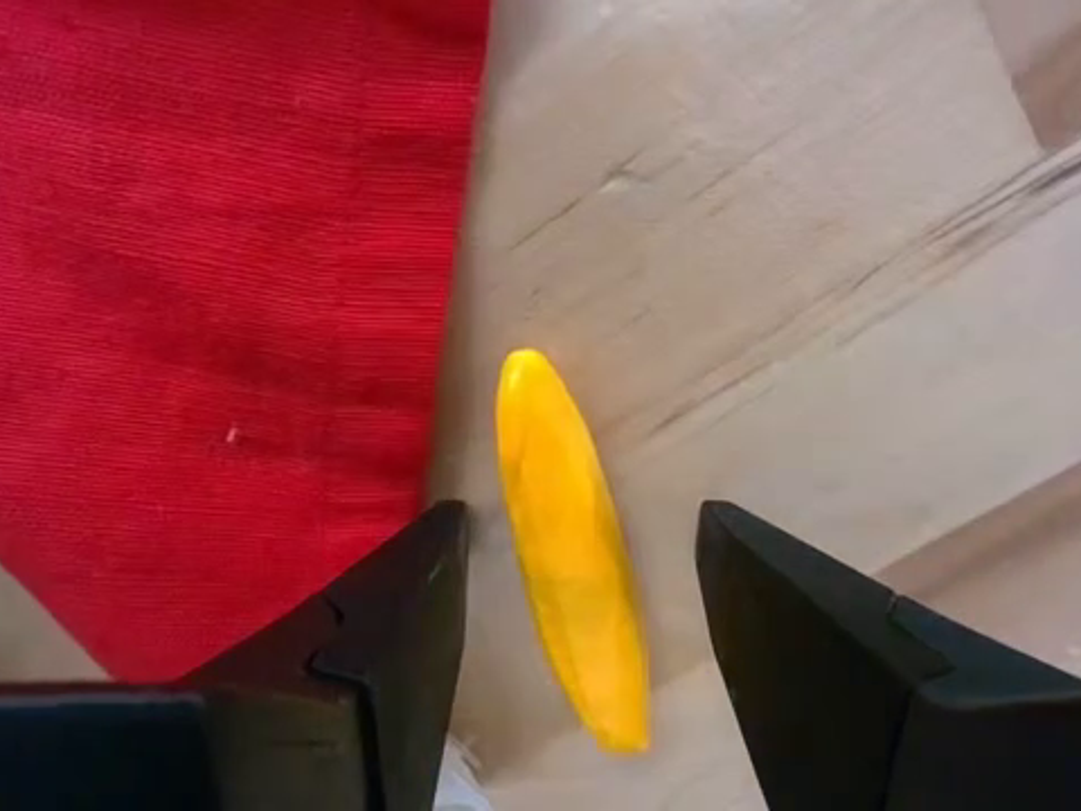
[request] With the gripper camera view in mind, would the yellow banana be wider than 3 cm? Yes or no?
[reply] No
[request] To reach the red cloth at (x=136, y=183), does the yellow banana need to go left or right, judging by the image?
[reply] Left
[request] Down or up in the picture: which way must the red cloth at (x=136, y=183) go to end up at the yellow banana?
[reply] Down
